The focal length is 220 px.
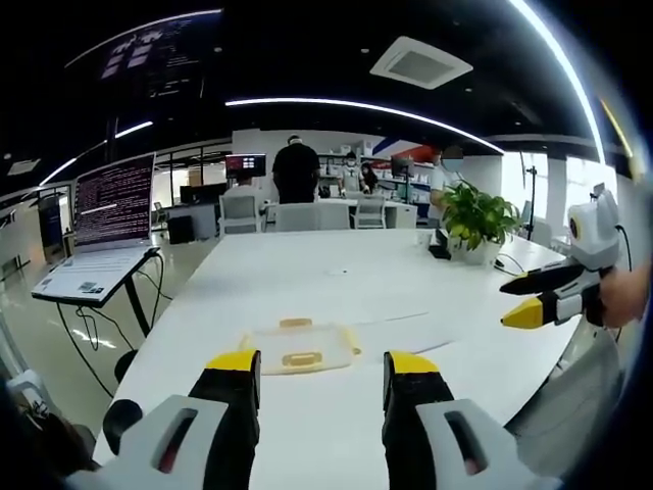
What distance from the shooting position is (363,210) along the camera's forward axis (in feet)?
11.506

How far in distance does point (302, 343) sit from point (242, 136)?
6.075 meters

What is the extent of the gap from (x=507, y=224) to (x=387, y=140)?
6132mm

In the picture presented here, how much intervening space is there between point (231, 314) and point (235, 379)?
411 mm

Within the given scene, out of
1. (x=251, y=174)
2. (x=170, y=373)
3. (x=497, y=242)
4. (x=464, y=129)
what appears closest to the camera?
(x=170, y=373)

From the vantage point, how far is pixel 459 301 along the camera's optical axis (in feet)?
1.569

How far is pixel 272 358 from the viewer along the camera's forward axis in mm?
323

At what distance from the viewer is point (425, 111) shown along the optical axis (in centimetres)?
377.4

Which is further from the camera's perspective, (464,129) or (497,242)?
(464,129)

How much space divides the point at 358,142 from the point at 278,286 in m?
6.195

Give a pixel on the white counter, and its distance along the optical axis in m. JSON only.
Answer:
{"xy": [337, 296], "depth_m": 0.529}

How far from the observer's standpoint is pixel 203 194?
180.08 inches

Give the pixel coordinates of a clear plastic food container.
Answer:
[298,349]

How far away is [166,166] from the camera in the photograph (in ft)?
14.541

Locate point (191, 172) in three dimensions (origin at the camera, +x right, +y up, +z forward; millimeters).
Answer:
(-3590, 2182, 4764)

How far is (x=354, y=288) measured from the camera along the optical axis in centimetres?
57.0

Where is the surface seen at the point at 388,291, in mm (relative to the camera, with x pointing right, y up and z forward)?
(171, -103, 553)

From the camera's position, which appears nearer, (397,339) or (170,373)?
(170,373)

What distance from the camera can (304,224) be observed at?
1.275m
